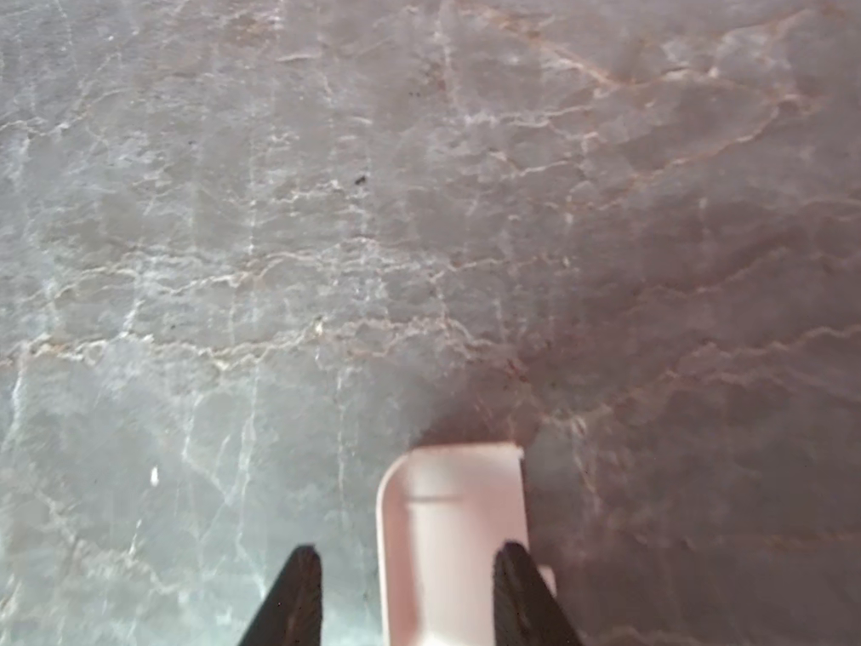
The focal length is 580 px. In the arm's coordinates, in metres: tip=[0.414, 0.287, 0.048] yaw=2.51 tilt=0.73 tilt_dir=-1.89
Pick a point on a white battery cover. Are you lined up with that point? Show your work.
White battery cover: pixel (449, 555)
Going straight down, the gripper lands at: (430, 539)
Offset right in the image ≈ 0.004 m
Offset up in the image ≈ -0.002 m
Image right, in the arm's axes = (cos(yaw), sin(yaw)) = (cos(2.51), sin(2.51)) = (-0.807, 0.590)
Image up, in the arm's axes = (-sin(yaw), cos(yaw)) = (-0.590, -0.807)
Move = offset right · image right + offset up · image up = 0.004 · (-0.807, 0.590) + (-0.002) · (-0.590, -0.807) = (-0.002, 0.004) m
Target = tip + move = (0.414, 0.287) + (-0.002, 0.004) = (0.412, 0.291) m
Length of the move = √((-0.002)² + 0.004²) = 0.004 m
Lined up (within 0.02 m)? 0.004 < 0.02, so yes
